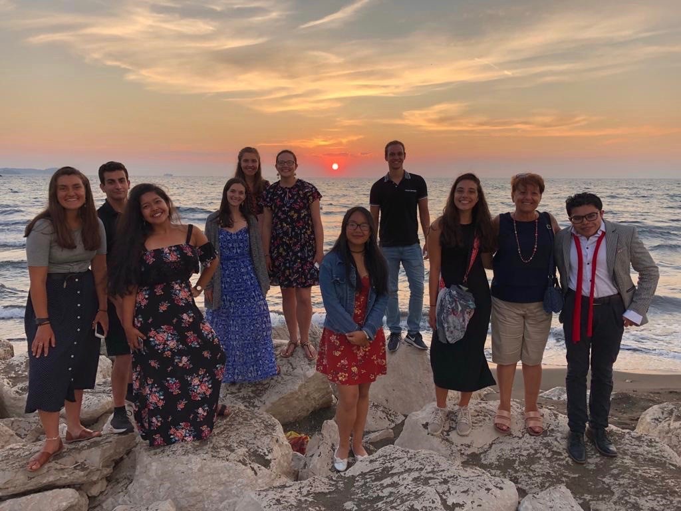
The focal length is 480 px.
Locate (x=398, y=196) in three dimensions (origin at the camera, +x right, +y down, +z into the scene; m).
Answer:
(0.71, -0.72, 5.93)

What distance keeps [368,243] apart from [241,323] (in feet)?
6.23

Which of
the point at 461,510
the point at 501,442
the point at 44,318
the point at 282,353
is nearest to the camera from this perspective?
the point at 461,510

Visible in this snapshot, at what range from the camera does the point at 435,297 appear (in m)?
4.30

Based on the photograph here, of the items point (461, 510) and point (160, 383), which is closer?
point (461, 510)

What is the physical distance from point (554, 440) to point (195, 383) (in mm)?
3044

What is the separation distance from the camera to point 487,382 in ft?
14.3

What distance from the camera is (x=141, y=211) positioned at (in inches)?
146

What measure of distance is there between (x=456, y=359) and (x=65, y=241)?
10.9 feet

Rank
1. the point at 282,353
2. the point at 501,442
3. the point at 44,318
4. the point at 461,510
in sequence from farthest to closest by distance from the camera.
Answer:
the point at 282,353
the point at 501,442
the point at 44,318
the point at 461,510

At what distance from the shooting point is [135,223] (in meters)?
3.68

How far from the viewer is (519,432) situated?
169 inches

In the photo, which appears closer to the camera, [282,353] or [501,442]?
[501,442]

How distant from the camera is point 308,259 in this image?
5.52m

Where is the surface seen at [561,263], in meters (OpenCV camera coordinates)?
(1.82, 0.07, 3.97)

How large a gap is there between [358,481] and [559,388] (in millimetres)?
5395

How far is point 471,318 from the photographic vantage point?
4211 mm

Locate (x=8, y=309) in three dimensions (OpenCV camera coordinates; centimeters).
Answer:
(-920, 149, 1339)

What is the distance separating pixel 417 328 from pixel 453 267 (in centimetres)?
221

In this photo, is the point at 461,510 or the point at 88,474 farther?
the point at 88,474

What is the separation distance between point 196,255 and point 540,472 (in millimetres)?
3248

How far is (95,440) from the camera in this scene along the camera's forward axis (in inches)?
155

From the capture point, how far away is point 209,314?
5309mm
